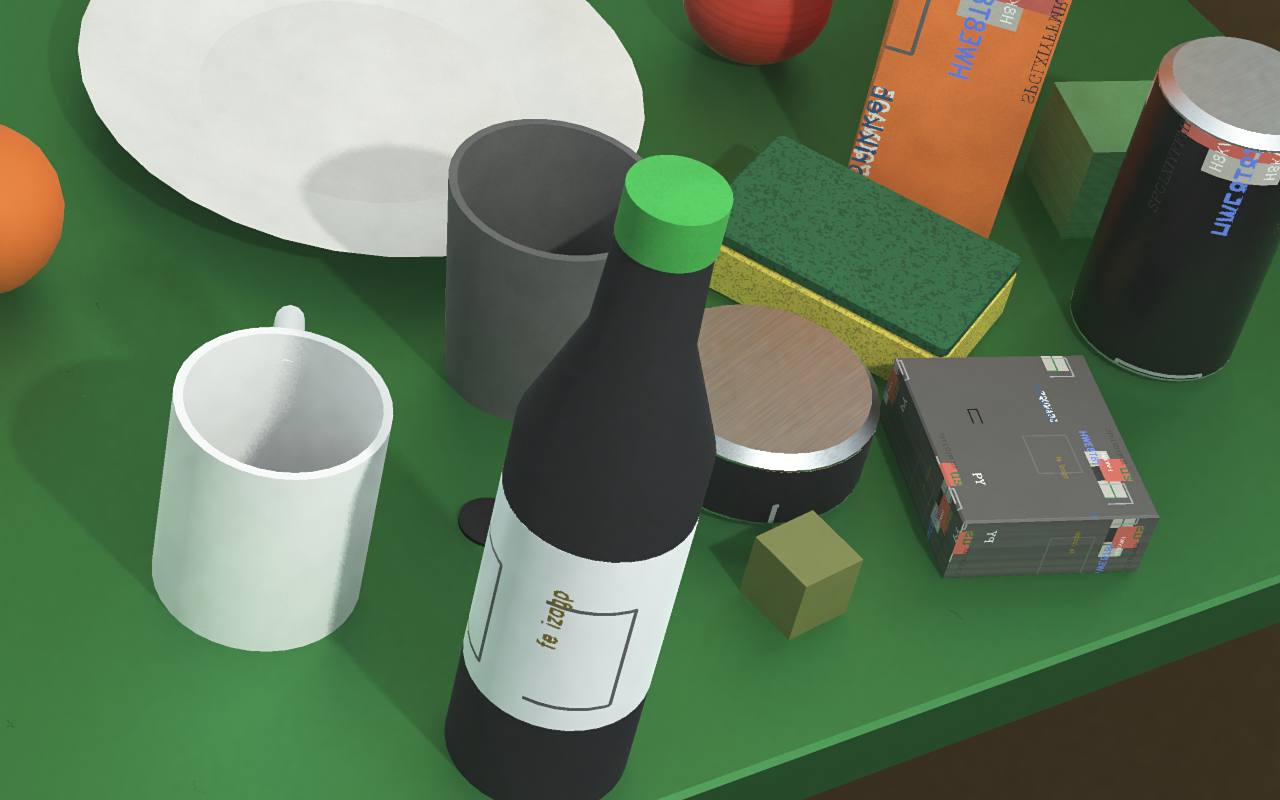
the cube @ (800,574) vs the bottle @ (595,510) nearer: the bottle
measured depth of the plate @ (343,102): 120 centimeters
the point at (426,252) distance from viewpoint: 113 centimeters
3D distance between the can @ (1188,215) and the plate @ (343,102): 33 centimeters
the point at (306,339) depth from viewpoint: 99 centimeters
